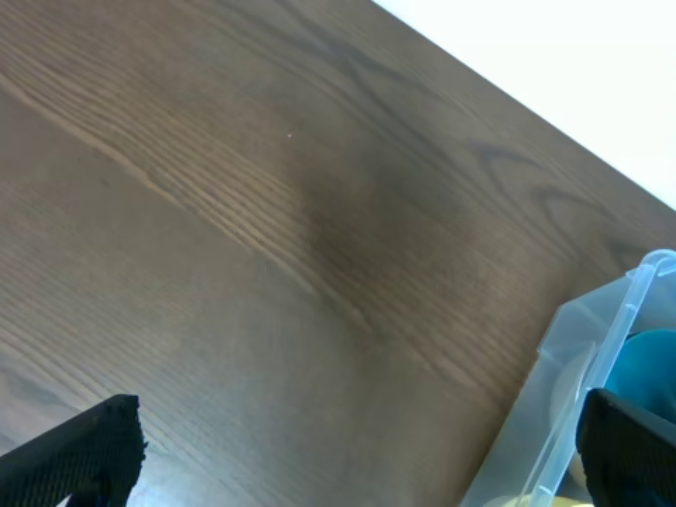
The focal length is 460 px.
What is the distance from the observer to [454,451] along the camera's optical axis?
1.408ft

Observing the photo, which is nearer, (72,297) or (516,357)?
(72,297)

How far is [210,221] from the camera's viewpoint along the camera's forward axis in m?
0.445

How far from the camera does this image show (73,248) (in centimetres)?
41.2

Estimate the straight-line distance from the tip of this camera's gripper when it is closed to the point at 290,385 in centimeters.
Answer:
33.6

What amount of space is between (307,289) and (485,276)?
0.193 m

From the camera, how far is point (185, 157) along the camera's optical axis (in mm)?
458

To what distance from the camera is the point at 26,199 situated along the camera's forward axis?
1.365 ft

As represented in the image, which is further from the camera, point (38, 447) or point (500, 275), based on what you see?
point (500, 275)

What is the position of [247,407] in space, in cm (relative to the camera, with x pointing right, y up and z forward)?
(-8.0, -13.6, 40.4)

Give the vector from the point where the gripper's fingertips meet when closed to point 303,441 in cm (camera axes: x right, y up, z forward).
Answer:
(-3.2, -13.3, 31.0)

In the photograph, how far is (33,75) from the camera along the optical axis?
1.476 ft

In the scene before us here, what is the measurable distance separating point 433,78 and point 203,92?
0.879 ft

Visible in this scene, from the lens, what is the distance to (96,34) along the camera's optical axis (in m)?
0.476

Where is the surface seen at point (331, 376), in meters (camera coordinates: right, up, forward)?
(-0.005, -0.115, 0.426)

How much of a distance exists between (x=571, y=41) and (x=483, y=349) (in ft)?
1.105

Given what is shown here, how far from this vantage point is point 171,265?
1.396 feet

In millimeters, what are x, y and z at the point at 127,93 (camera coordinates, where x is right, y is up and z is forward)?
(-212, 161, 465)

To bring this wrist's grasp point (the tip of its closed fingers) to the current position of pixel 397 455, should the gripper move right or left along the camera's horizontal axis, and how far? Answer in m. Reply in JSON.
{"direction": "right", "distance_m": 0.054}

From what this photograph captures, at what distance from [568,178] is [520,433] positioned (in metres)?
0.313

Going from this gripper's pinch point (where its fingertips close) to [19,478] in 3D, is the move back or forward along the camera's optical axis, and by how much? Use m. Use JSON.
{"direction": "back", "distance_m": 0.027}

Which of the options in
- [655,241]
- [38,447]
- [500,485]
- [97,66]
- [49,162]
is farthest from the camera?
[655,241]

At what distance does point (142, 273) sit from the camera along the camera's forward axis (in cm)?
41.8

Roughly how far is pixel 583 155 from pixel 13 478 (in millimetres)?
631

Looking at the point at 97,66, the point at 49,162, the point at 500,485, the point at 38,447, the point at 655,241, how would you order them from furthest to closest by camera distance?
the point at 655,241
the point at 97,66
the point at 49,162
the point at 500,485
the point at 38,447

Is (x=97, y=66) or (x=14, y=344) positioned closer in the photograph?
(x=14, y=344)

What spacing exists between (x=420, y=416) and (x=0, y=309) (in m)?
0.379
